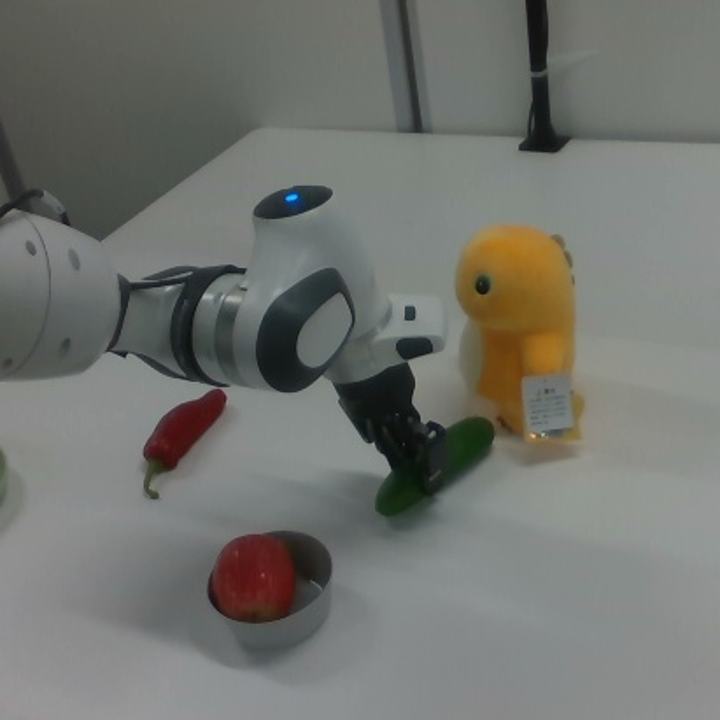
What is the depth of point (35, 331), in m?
0.647
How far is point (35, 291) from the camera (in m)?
0.640
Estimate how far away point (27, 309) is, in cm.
63.7
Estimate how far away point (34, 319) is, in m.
0.643
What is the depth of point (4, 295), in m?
0.624
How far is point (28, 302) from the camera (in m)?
0.637
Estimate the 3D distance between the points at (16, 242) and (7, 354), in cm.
6.8
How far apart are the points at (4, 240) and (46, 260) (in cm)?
2.8
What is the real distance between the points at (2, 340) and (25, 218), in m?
0.083
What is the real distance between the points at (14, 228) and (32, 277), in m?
0.033
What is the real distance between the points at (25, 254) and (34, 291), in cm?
2.3
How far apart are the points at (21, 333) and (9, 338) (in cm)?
0.8
